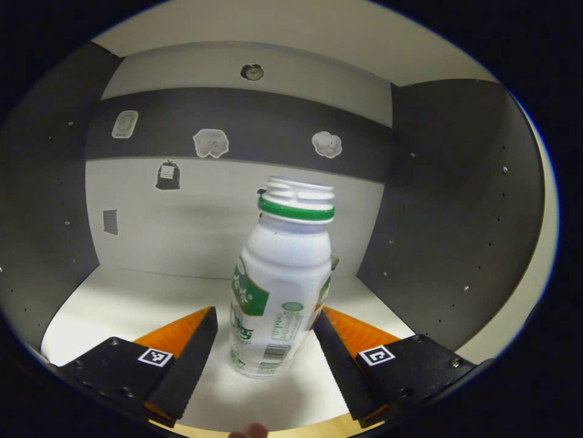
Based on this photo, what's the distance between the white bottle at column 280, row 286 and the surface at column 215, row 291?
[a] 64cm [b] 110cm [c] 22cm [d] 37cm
c
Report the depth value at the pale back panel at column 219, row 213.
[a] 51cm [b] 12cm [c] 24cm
c
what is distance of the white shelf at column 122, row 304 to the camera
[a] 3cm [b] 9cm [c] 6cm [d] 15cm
d
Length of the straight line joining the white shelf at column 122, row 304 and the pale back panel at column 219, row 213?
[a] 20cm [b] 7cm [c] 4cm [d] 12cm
a
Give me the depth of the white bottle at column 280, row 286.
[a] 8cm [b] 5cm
a
